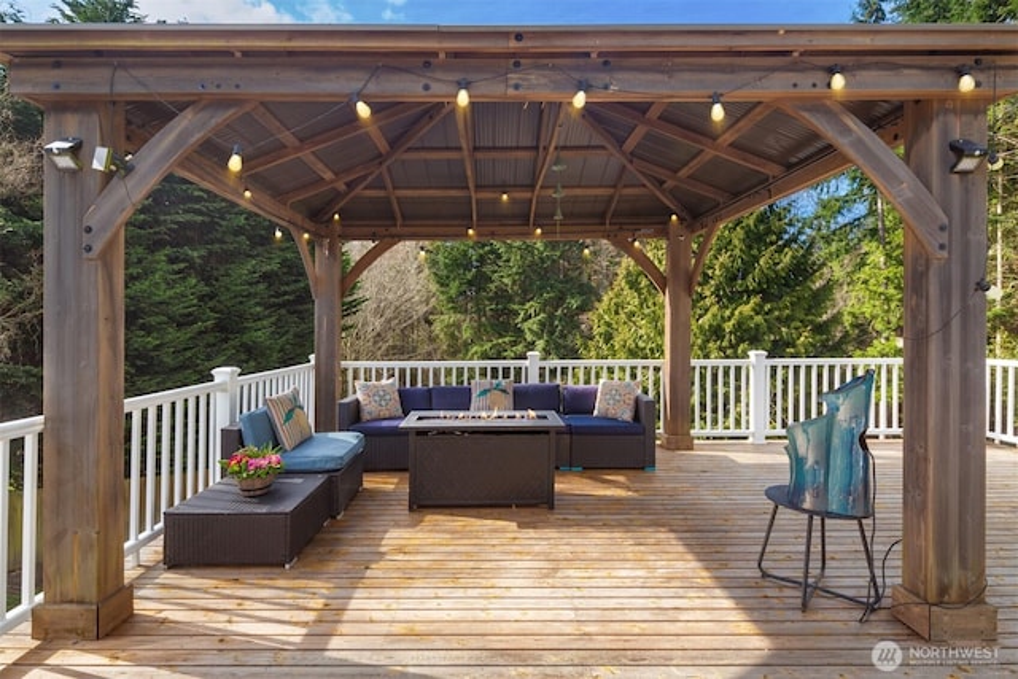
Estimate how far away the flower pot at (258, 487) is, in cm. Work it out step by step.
Edge pixels: (236, 484), (275, 478)
Physical size ≈ 25.9 cm
Apparent size = √((275 - 236)² + (484 - 478)²) = 39 px
Focal length ≈ 570 px
Depth = focal length × physical size / apparent size = 570 × 25.9 / 39 = 378.5 cm
